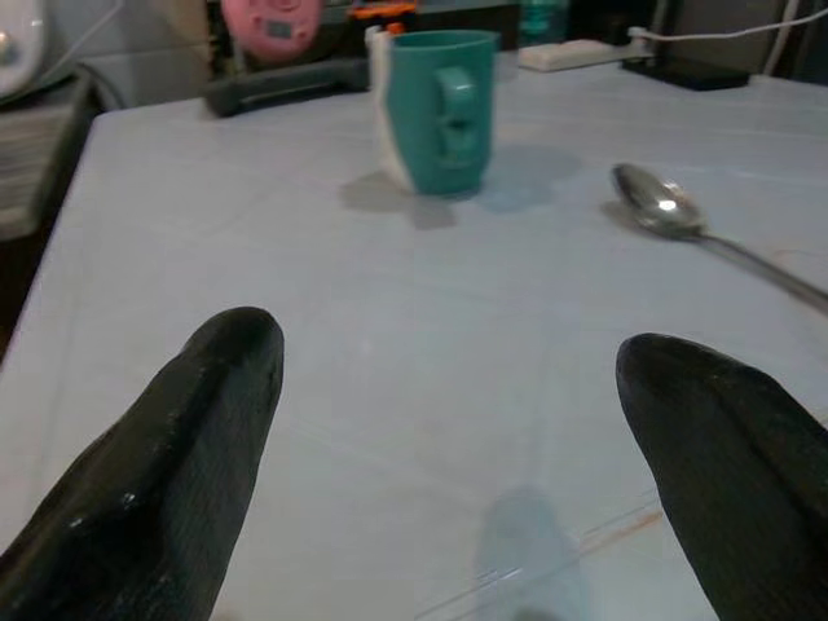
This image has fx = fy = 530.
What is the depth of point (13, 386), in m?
0.22
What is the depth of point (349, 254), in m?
0.30
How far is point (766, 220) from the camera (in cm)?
30.4
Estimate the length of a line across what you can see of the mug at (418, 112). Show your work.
Physical span ~ 7.1 cm
Edges: (377, 111), (492, 114)
Span in the image = sqrt((492 - 377)**2 + (114 - 111)**2) = 115 px
